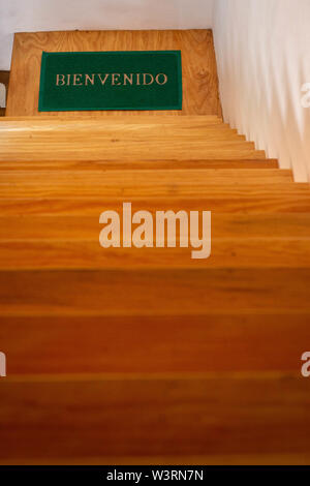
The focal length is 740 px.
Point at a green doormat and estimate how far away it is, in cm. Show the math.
Location: (111, 81)
Edge pixels: (40, 83), (181, 79)
Span in pixels = √((181 − 40)² + (83 − 79)²) = 141 px
Actual span ≈ 60.0 cm
Distance = focal length × actual span / span in pixels = 740 × 60.0 / 141 = 314.9 cm
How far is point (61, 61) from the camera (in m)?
3.20
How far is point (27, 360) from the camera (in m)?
1.46
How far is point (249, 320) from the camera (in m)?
1.48
